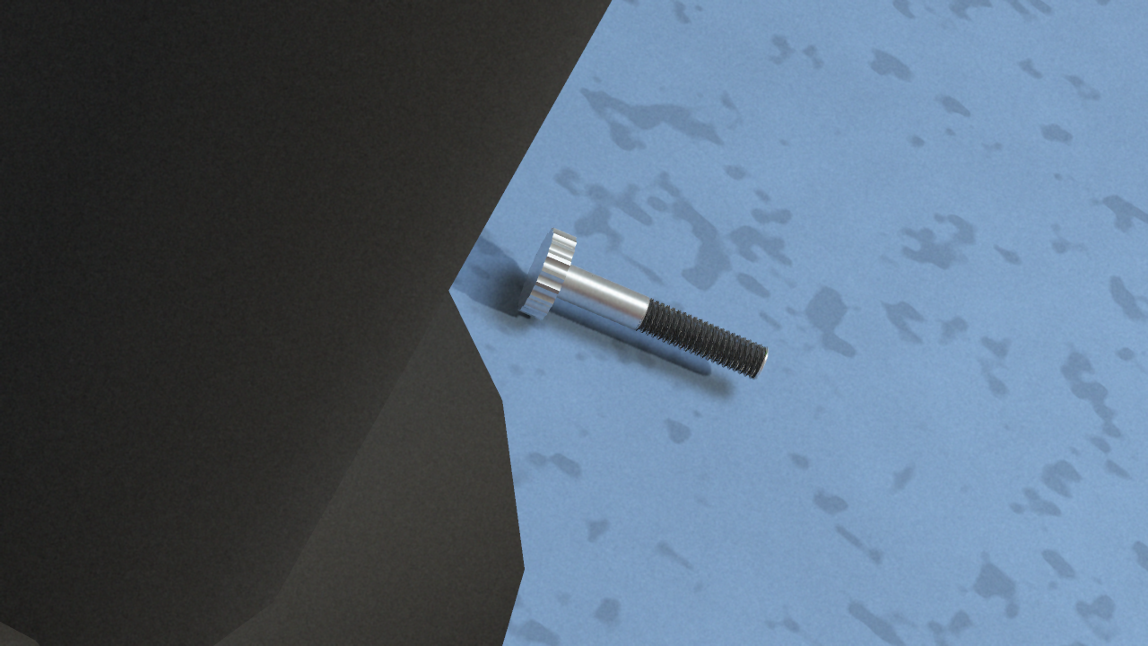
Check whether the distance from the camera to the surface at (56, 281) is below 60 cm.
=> Yes
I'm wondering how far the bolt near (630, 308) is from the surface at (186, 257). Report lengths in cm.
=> 28.6 cm
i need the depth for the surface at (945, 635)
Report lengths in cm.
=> 51.7 cm
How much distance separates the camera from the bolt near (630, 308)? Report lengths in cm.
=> 52.7 cm
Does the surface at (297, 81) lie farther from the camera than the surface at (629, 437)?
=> No
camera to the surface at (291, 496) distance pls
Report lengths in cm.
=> 27.5 cm
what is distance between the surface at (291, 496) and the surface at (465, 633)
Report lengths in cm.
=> 4.8 cm
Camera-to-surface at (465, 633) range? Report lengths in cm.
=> 31.9 cm
